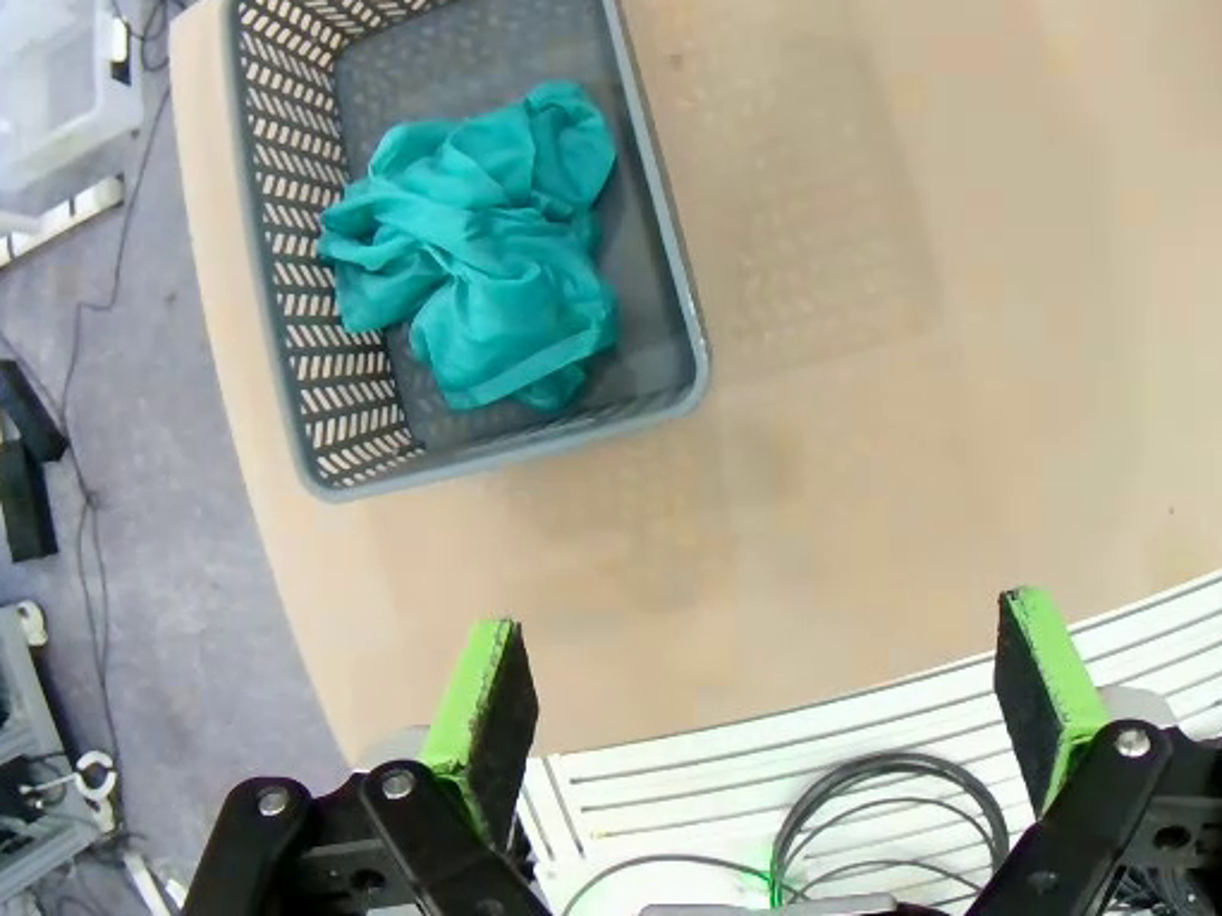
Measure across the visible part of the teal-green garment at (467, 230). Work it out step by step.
True size ≈ 16.4 cm
Opposite edges: (467, 118), (467, 410)
Apparent size = 410 - 118 = 292 px
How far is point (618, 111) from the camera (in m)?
0.516
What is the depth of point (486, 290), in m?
0.408
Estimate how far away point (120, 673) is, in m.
1.453
